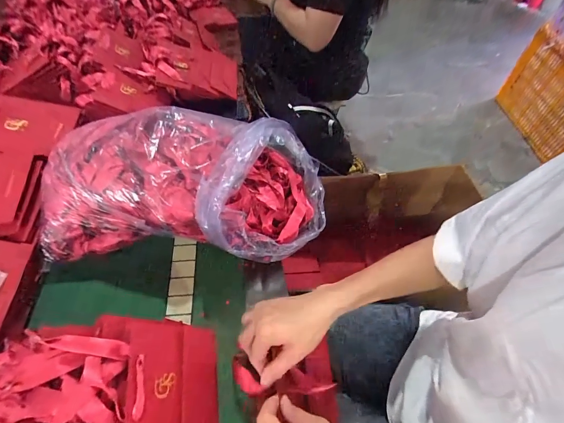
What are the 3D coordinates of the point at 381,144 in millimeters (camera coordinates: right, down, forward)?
(520, -350, 1603)

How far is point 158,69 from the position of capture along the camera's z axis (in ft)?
2.245

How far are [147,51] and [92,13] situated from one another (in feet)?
1.224

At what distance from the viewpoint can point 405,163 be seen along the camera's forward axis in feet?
5.199

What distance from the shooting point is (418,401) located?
455 millimetres

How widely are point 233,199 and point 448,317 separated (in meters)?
0.434

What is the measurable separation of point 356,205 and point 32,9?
1.058 metres

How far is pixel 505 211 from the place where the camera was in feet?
1.118

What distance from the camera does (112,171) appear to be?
43.6cm

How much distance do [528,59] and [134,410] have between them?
2067mm

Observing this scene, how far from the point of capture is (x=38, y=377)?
0.334 metres

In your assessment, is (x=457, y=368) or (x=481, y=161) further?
(x=481, y=161)

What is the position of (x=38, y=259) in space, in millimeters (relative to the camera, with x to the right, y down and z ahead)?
(-387, 77, 488)

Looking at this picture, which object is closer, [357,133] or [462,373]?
[462,373]

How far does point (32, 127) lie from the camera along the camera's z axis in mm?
567

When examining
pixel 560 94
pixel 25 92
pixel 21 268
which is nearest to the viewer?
pixel 21 268

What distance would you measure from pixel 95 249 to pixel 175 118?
24.6cm

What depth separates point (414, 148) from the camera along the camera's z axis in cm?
161.5

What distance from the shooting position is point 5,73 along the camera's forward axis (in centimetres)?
68.5

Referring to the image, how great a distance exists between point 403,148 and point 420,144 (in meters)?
0.095

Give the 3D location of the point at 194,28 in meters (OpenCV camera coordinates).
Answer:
(-0.237, -0.497, 0.835)

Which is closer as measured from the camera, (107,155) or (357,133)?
(107,155)

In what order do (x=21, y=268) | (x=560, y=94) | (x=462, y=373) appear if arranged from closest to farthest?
(x=462, y=373) → (x=21, y=268) → (x=560, y=94)
